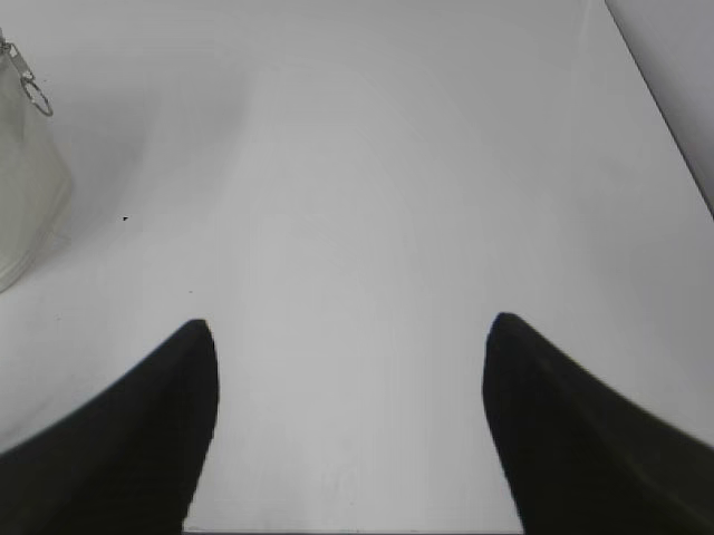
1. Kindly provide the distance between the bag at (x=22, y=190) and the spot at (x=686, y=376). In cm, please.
43.8 centimetres
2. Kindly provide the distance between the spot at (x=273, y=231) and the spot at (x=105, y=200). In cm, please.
12.8 centimetres
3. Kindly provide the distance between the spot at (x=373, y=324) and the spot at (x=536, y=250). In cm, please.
13.4 centimetres
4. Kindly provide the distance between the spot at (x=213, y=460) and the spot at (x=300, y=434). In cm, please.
4.9 centimetres
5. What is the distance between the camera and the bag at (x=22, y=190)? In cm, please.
35.7 centimetres
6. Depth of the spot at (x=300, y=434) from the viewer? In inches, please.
12.4 inches
